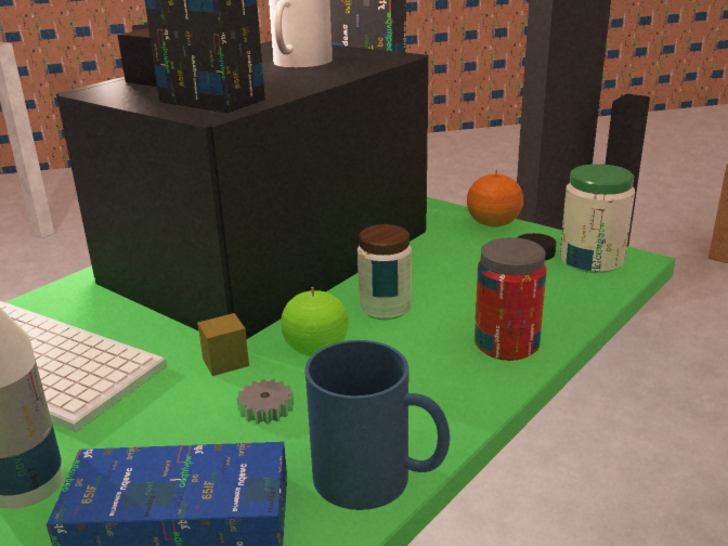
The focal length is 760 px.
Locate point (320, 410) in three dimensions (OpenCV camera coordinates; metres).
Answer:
(-0.035, 0.108, 0.603)

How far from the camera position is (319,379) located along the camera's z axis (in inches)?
25.65

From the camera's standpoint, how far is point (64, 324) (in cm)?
89.1

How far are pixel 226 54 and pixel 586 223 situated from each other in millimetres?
490

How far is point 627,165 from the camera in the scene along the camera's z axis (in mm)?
2221

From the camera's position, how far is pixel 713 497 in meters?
1.766

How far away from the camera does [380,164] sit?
1.001m

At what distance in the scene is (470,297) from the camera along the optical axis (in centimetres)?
95.6

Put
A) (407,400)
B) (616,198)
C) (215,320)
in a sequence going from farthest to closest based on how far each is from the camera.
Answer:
(616,198) → (215,320) → (407,400)

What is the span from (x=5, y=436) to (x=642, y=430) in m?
1.718

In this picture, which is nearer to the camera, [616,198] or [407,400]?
[407,400]

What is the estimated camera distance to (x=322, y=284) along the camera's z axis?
3.173ft

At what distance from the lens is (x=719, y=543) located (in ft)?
5.404

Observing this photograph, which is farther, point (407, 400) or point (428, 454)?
point (428, 454)

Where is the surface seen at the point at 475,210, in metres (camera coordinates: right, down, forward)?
(0.161, -0.091, 1.121)

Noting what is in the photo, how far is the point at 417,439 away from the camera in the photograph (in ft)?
2.345

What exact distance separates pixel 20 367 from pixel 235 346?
25.3cm

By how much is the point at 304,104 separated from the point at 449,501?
450 millimetres

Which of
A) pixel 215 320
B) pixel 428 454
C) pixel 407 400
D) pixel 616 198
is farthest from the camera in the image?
pixel 616 198

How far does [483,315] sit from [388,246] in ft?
0.437

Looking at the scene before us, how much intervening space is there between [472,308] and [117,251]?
17.57 inches

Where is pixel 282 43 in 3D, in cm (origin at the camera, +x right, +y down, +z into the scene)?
(-10.2, -28.6, 95.1)
